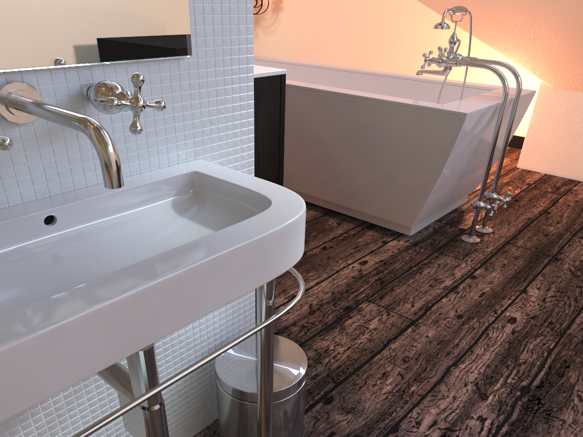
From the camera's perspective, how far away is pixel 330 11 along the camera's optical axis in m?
4.75

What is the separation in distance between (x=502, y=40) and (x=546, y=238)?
1.39 meters

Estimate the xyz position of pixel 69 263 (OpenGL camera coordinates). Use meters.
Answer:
(-0.32, -0.04, -0.72)

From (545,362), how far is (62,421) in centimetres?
144

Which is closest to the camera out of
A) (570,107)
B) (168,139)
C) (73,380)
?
(73,380)

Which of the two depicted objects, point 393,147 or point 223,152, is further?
point 393,147

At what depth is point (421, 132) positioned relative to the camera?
6.89 ft

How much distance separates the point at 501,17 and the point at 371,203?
155cm

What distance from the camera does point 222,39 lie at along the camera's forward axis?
94 cm

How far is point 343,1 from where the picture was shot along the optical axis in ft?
15.2

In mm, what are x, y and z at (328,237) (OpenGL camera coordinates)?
(180, 5, -2440)

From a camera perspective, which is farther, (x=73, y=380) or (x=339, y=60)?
(x=339, y=60)

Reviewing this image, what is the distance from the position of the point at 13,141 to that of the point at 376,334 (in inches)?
52.5

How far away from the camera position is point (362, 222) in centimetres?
261

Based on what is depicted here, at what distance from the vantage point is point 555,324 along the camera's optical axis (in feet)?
6.03

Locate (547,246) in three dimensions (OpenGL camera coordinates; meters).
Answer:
(1.23, -0.04, -2.41)

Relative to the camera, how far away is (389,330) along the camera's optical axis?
5.83ft

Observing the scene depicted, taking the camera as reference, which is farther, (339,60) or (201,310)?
(339,60)

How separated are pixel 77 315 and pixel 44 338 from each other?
0.12 ft

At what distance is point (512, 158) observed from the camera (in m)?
3.75

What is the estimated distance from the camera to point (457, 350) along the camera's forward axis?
169 cm

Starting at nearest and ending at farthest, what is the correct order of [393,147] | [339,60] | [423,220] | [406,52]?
[393,147] → [423,220] → [406,52] → [339,60]

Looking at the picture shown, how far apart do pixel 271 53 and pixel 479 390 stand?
4626 mm
